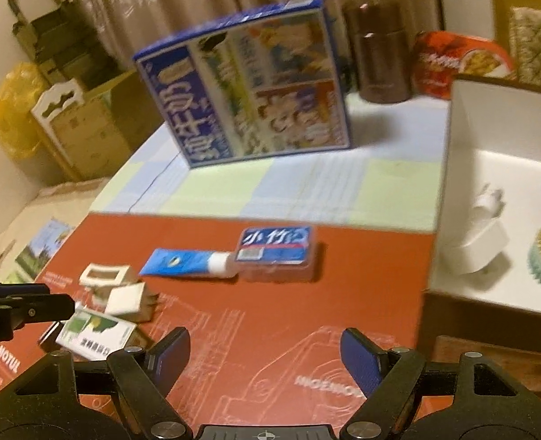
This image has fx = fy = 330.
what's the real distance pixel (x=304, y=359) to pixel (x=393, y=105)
0.478 meters.

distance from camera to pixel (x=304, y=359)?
0.273 meters.

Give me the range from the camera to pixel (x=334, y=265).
0.341 meters.

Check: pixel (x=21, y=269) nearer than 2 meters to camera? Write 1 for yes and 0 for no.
1

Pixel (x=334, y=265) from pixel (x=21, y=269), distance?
1.045 meters.

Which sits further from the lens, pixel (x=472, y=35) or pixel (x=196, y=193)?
Pixel (x=472, y=35).

